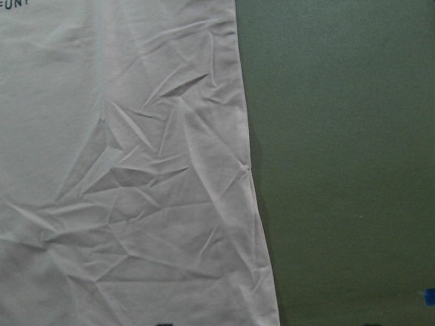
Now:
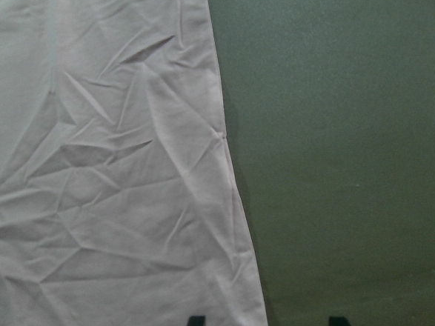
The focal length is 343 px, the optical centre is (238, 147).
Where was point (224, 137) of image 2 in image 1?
[249, 169]
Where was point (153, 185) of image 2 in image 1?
[189, 206]
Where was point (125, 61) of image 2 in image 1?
[165, 95]
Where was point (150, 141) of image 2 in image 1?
[186, 169]
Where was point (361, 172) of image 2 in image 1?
[364, 205]
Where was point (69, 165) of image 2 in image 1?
[118, 185]
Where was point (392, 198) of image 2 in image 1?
[389, 230]
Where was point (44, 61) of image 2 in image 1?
[93, 90]
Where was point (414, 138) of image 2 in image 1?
[412, 178]
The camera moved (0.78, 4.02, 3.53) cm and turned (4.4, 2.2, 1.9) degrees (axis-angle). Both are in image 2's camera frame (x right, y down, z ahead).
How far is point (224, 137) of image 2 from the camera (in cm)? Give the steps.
Same point in image 1: (249, 169)
Lens distortion: small
With the camera's turn undone = (249, 169) rotated by (-4.4, -2.2, -1.9) degrees = (237, 195)
Parallax in y = 195 - 137 = 58 px
Pixels from centre = 195 - 147 = 48 px
Depth = (focal length * move down - pixels from centre * move ahead) / parallax = (343 * 4.02 - 48 * 3.53) / 58 = (1378.86 - 169.44) / 58 = 1209.42 / 58 = 20.9 cm
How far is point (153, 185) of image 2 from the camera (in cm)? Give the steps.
Same point in image 1: (189, 206)
Lens distortion: small
With the camera's turn undone = (189, 206) rotated by (-4.4, -2.2, -1.9) degrees = (177, 236)
Parallax in y = 236 - 185 = 51 px
Pixels from centre = 236 - 147 = 89 px
Depth = (focal length * move down - pixels from centre * move ahead) / parallax = (343 * 4.02 - 89 * 3.53) / 51 = (1378.86 - 314.17) / 51 = 1064.69 / 51 = 20.9 cm
